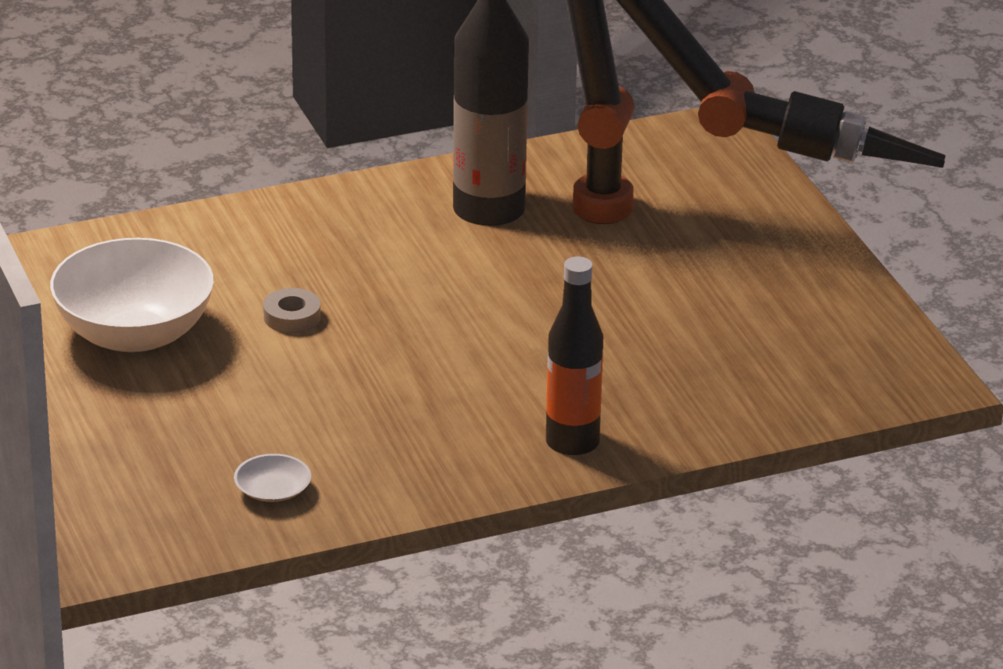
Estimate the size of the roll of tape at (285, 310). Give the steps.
Real span ≈ 6.5 cm
Opposite edges: (263, 310), (320, 310)
Span in the image = 320 − 263 = 57 px
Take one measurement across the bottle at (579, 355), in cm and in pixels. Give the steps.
Real span ≈ 5.9 cm
Opposite edges: (547, 355), (602, 356)
Span in the image = √((602 − 547)² + (356 − 355)²) = 55 px
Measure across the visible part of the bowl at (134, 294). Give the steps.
Real span ≈ 18.0 cm
Opposite edges: (52, 294), (210, 294)
Span in the image = 210 − 52 = 158 px
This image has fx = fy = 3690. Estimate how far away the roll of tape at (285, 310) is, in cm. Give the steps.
Depth = focal length × real span / span in the image = 3690 × 6.5 / 57 = 420.8 cm
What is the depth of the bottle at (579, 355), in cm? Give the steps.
Depth = focal length × real span / span in the image = 3690 × 5.9 / 55 = 395.8 cm
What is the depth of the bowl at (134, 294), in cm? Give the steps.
Depth = focal length × real span / span in the image = 3690 × 18.0 / 158 = 420.4 cm
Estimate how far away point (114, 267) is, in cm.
429.1
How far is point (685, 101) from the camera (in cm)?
653.5
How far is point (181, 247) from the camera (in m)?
4.274
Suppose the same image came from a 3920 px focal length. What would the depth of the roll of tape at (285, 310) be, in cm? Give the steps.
Depth = focal length × real span / span in the image = 3920 × 6.5 / 57 = 447.0 cm
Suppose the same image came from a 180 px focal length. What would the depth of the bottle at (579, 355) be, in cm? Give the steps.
Depth = focal length × real span / span in the image = 180 × 5.9 / 55 = 19.3 cm
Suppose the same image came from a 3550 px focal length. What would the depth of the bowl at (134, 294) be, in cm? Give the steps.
Depth = focal length × real span / span in the image = 3550 × 18.0 / 158 = 404.4 cm
